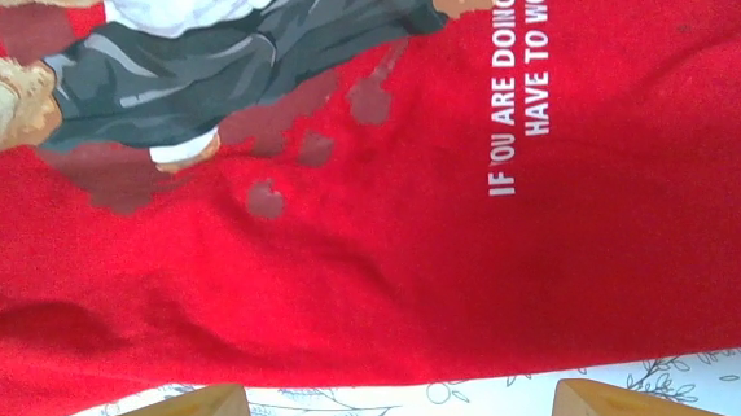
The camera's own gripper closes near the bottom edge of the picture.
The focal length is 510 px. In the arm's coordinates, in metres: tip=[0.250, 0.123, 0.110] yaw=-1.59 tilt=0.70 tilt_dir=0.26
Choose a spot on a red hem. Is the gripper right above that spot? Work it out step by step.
Red hem: at (558, 360)
Where the gripper would land: (457, 369)
Gap right in the picture: about 0.036 m
Gap up in the picture: about 0.002 m
Picture right, in the arm's axes = (cos(yaw), sin(yaw)) = (cos(-1.59), sin(-1.59)) = (-0.019, -1.000)
Picture up, in the arm's axes = (-sin(yaw), cos(yaw)) = (1.000, -0.019)
Move = gap right * picture right + gap up * picture up = 0.036 * (-0.019, -1.000) + 0.002 * (1.000, -0.019) = (0.001, -0.036) m
Goal = tip + move = (0.250, 0.123) + (0.001, -0.036) = (0.251, 0.087) m
Distance to move = sqrt(0.001^2 + (-0.036)^2) = 0.036 m
Lined up (within 0.02 m)? 0.036 >= 0.02, so no
